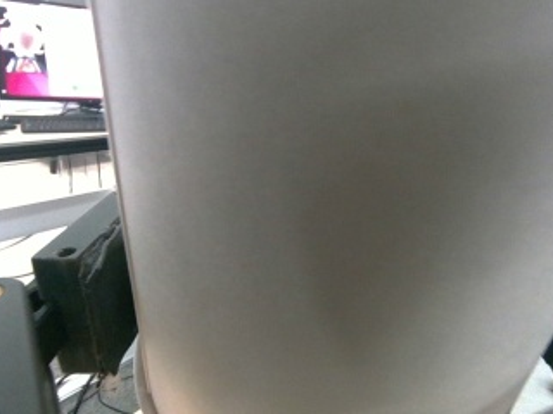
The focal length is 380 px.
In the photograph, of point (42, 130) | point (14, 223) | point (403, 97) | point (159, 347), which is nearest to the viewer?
point (403, 97)

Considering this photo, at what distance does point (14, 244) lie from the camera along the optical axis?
202.0cm

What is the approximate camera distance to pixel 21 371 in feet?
0.18

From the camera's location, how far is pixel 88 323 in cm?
7.4

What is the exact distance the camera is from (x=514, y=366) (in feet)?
0.21

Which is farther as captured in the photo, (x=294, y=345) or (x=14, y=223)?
(x=14, y=223)

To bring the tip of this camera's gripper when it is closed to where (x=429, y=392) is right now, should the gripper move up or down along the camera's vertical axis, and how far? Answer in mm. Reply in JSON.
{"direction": "down", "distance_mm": 30}

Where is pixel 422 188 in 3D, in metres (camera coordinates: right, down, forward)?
(0.019, -0.002, 0.047)

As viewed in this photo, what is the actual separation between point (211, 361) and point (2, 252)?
2319 millimetres

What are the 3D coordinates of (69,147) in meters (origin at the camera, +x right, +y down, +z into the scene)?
(-0.559, -0.162, 1.045)

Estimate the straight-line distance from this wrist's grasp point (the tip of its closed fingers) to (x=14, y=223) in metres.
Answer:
1.83

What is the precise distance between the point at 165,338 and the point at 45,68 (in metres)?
1.78

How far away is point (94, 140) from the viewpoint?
1.11m

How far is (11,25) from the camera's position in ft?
4.69

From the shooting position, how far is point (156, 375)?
0.07m

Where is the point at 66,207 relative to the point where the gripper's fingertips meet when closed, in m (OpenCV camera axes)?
(-0.957, 0.002, 1.619)

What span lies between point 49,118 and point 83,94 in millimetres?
206

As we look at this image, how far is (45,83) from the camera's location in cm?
151.9

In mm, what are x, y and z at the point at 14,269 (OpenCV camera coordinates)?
(-1228, 297, 1817)

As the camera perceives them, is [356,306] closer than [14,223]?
Yes

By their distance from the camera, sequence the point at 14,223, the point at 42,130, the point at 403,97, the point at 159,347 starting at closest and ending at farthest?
1. the point at 403,97
2. the point at 159,347
3. the point at 42,130
4. the point at 14,223

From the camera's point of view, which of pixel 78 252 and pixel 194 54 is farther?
pixel 78 252

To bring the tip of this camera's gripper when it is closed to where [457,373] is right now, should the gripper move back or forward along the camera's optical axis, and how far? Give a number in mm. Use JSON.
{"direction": "back", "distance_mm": 50}

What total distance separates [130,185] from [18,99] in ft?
5.83

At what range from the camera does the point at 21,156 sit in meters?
0.97

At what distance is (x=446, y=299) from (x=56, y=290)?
6.9 cm

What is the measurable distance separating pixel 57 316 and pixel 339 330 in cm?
5.3
